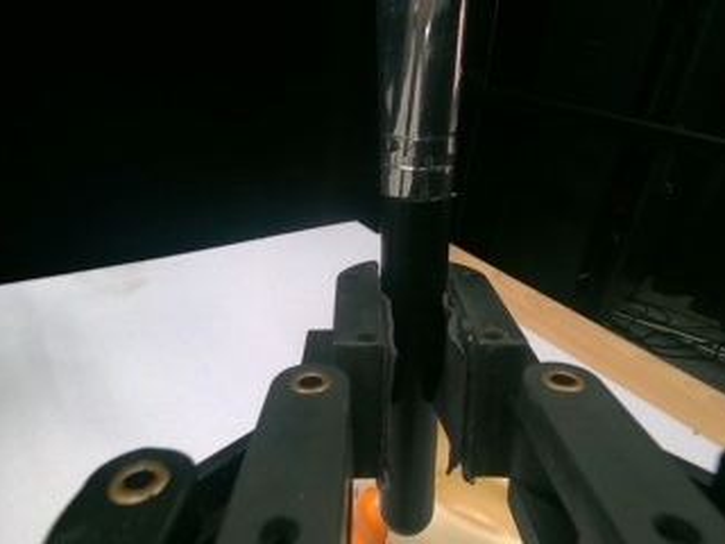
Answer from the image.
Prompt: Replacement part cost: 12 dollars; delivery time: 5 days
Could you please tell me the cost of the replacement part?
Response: The replacement part costs 12 dollars.

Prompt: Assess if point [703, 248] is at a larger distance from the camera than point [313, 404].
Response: Yes

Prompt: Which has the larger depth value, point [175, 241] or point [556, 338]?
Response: Point [175, 241]

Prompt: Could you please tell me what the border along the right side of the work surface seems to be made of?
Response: It seems to be made of light-coloured wood.

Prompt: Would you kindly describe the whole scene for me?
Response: A black two-fingered gripper is holding an upright black rod with a shiny silver section above a white tabletop. Part of an orange object and a cream-coloured item can be seen below it. The background is very dark, with some cables visible on the right.

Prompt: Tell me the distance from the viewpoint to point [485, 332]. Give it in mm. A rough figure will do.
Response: 77mm

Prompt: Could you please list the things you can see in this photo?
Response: Gripper, black-and-silver rod, white tabletop, orange item, cream item, cables

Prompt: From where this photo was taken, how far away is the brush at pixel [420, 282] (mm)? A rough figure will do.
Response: 90mm

